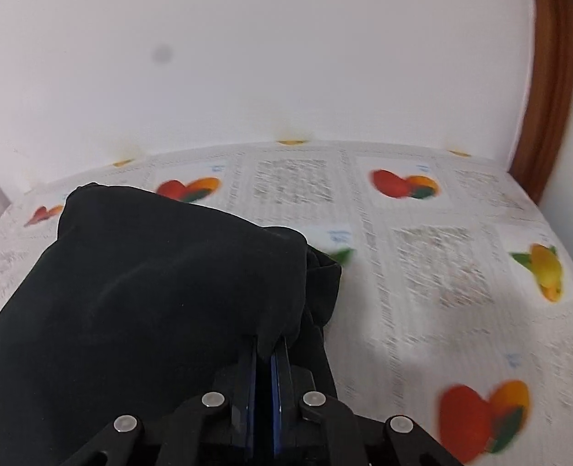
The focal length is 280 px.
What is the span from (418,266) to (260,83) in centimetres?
27.9

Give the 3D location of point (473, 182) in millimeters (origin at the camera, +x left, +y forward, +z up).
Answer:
(-244, 307, 74)

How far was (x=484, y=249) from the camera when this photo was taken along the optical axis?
223 millimetres

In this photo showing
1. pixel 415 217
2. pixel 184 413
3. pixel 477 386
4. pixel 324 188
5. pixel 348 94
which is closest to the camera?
pixel 184 413

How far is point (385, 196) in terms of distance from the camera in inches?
11.04

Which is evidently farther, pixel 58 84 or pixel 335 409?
pixel 58 84

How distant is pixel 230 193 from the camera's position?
29.5cm

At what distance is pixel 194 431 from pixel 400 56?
40.3cm

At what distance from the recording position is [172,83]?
0.32 m

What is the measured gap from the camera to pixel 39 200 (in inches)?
13.83

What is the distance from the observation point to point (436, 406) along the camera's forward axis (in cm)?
13.2

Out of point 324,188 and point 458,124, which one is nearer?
point 324,188

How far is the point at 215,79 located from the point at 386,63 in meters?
0.22

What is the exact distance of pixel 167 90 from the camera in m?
0.32

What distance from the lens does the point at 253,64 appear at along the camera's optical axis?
307mm

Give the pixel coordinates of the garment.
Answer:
(143, 304)

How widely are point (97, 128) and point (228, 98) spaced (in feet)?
0.69

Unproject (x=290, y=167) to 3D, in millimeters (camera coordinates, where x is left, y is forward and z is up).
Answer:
(-6, 325, 77)
